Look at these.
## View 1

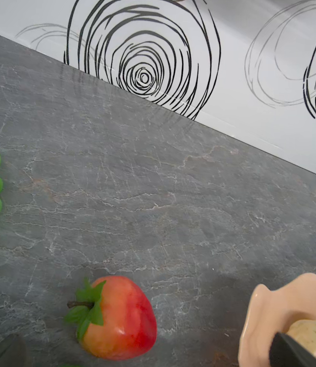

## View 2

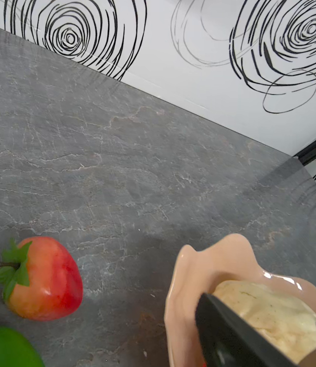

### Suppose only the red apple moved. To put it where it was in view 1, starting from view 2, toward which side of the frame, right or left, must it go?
Right

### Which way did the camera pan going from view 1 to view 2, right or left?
Right

